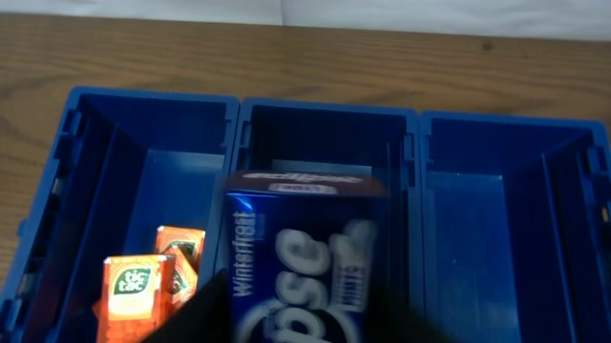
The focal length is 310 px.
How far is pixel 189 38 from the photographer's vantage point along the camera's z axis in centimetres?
29.2

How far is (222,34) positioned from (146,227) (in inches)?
7.34

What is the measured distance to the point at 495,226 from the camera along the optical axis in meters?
0.230

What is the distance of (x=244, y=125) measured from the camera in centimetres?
17.6

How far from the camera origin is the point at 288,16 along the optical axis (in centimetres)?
29.2

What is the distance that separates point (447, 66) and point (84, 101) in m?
0.281

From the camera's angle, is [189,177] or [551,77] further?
[551,77]

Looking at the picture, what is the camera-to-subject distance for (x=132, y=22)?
29.9 centimetres

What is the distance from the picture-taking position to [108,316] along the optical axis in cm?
17.2

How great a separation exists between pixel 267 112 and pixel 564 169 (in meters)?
0.179

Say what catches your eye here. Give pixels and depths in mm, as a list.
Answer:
- blue tray (419, 143): 169 mm
- blue mint pack (310, 257): 59 mm

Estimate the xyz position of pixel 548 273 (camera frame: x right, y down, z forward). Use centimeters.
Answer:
(15.0, 6.1, 19.0)

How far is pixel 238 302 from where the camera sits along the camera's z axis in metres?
0.060

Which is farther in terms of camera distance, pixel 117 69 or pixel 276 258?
pixel 117 69

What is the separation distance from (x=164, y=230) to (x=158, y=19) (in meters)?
0.218

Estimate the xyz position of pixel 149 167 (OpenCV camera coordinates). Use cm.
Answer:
(-12.1, -0.6, 24.5)

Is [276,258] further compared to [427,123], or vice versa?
[427,123]

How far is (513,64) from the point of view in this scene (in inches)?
10.93
